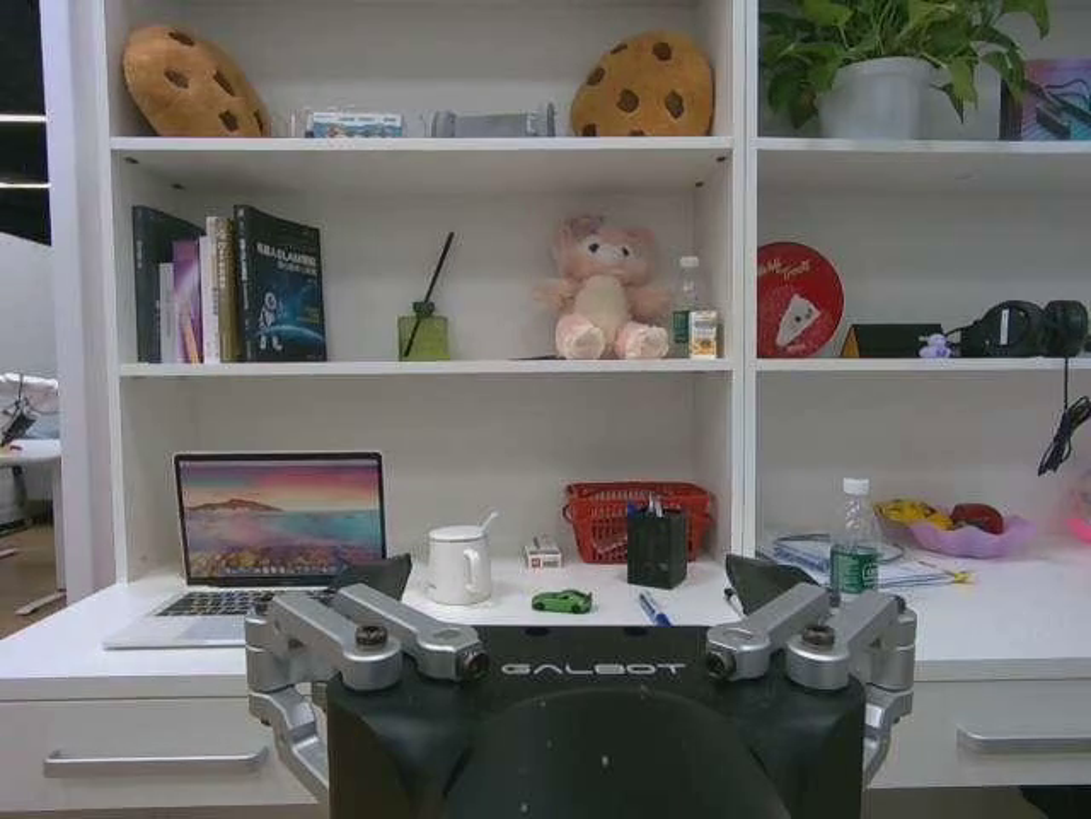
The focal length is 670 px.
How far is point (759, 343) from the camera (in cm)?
120.9
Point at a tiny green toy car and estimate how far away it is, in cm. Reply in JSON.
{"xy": [570, 601], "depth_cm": 89.8}
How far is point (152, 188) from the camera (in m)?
1.13
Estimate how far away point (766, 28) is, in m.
1.16
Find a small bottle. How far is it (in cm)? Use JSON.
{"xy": [861, 558], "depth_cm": 87.0}
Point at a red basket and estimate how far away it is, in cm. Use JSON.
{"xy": [597, 507], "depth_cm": 112.0}
